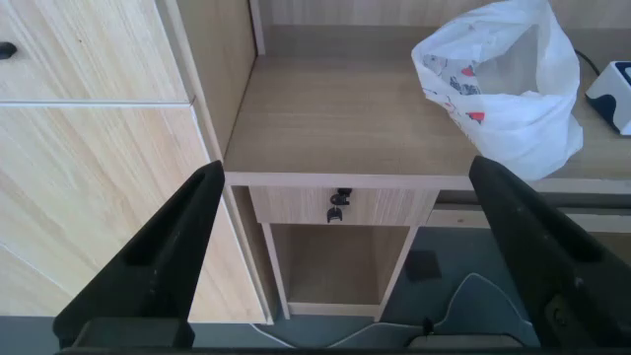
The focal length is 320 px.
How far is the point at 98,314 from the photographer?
6.9 cm

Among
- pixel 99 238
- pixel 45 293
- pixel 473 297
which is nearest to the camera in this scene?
pixel 99 238

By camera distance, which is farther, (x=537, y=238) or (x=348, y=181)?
(x=348, y=181)

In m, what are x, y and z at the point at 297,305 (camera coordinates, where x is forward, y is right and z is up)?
(0.910, -0.054, -0.318)

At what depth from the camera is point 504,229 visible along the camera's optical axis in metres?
0.107

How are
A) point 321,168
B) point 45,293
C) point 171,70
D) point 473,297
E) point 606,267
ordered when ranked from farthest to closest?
1. point 473,297
2. point 45,293
3. point 321,168
4. point 171,70
5. point 606,267

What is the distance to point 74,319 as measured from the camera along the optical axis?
2.70 inches

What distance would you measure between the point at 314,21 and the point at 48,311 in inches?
38.95

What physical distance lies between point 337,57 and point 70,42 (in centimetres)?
43.9

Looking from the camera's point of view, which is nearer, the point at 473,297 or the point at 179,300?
the point at 179,300

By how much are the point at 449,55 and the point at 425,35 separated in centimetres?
14.0

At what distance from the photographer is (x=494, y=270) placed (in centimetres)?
106.3

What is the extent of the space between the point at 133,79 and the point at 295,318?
828 millimetres

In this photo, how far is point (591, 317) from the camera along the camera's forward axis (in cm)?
7.3

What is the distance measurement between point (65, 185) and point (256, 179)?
0.285 meters

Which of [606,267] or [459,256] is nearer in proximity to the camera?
[606,267]

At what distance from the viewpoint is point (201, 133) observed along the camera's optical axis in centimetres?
39.9

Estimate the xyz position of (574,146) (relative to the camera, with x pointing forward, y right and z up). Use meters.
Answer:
(0.443, 0.352, 0.062)

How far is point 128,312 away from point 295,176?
38.2cm

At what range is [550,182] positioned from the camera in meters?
0.450

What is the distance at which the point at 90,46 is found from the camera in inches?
12.46

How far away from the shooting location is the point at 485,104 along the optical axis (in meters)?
0.404

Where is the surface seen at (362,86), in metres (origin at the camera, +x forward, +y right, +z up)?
(0.573, 0.081, 0.185)
